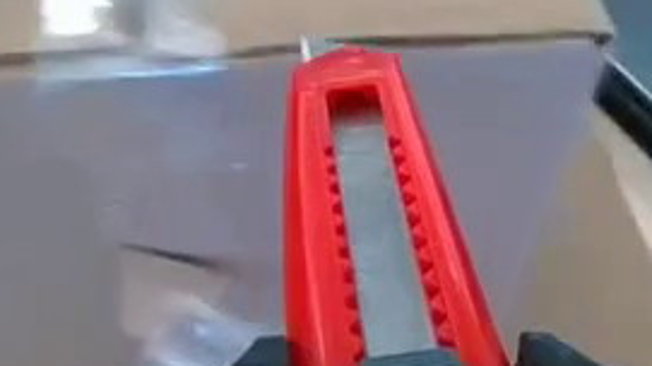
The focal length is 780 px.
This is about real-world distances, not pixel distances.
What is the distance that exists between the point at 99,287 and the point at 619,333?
30.6 cm

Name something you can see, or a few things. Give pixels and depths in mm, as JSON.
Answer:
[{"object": "red utility knife", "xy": [369, 256], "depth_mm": 109}]

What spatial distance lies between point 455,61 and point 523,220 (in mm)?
79

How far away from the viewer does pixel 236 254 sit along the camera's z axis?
26.7cm

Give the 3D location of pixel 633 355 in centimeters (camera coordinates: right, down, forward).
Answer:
(17.7, 9.9, 43.7)

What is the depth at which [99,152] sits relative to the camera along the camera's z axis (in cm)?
22.7

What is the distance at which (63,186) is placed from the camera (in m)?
0.236

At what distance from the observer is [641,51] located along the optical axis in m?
1.820

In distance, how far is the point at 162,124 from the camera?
0.221 metres

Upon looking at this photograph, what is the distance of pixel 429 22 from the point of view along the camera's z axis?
0.212 metres

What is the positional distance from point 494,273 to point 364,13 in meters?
0.121

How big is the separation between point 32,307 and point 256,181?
0.350 ft

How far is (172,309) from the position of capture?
0.904ft

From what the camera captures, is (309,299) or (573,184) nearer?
(309,299)

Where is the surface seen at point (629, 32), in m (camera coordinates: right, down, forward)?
(0.716, -0.351, 1.864)

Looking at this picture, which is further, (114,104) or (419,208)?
(114,104)

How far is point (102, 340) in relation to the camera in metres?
0.308

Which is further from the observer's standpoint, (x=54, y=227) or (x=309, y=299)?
(x=54, y=227)
